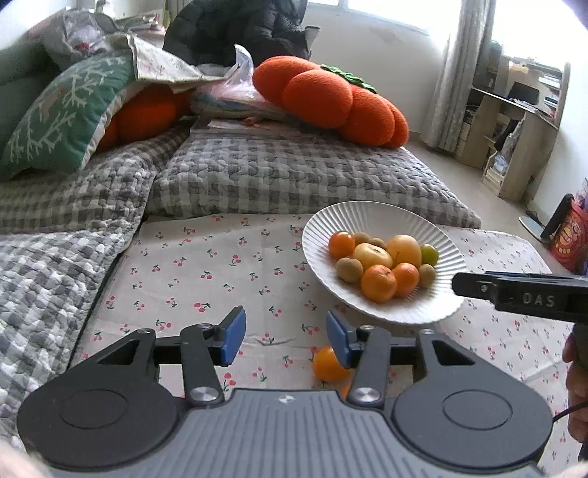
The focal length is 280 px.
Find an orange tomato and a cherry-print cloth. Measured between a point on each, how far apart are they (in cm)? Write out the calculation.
Orange tomato: pixel (341, 243), depth ≈ 30.8 cm
Cherry-print cloth: pixel (182, 274), depth ≈ 31.2 cm
Difference across the image ≈ 19.1 cm
Depth difference = 31.2 - 30.8 = 0.4 cm
Straight-line distance = √(difference across the image² + depth difference²) = √(19.1² + 0.4²) = 19.1 cm
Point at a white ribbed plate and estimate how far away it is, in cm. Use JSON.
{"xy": [380, 220], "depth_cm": 37.5}
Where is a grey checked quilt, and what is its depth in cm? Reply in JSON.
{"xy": [219, 171], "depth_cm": 38.6}
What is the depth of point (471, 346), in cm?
25.7
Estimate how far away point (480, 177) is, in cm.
176.2
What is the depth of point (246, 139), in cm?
47.3
